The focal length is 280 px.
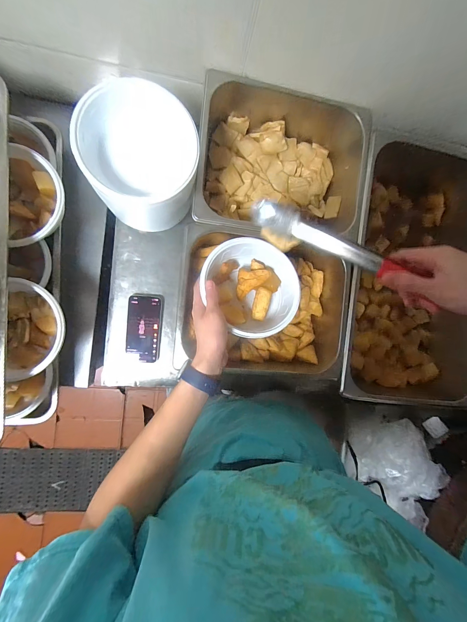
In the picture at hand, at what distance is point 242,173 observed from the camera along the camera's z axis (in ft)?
1.965

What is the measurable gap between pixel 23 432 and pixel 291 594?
1593 mm

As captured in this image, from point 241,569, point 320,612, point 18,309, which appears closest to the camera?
point 320,612

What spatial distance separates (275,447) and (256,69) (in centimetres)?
71.0

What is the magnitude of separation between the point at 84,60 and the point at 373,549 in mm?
888

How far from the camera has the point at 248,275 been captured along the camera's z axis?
0.497 m

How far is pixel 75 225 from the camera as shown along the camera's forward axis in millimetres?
565

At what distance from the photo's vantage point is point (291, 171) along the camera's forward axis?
25.11 inches

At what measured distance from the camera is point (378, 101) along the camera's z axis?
54.7cm

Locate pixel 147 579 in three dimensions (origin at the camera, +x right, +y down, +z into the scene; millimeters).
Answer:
(-71, 220, 227)

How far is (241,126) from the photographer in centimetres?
58.0

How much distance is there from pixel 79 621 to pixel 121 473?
0.436 ft

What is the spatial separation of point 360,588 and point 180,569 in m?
0.137

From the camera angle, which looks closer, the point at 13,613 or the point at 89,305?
the point at 13,613

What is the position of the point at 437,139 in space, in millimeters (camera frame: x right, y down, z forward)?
(431, -363, 584)

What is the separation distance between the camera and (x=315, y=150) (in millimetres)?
631

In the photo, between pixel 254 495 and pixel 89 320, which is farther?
pixel 89 320

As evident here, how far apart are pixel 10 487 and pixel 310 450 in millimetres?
1674

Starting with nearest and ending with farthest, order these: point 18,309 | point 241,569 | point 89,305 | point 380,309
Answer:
1. point 241,569
2. point 18,309
3. point 89,305
4. point 380,309

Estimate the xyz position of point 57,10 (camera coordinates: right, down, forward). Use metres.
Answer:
(-0.309, -0.527, 0.485)

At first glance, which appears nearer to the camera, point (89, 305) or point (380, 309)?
point (89, 305)

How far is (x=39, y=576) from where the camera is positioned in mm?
271

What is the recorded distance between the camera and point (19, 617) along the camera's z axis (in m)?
0.236
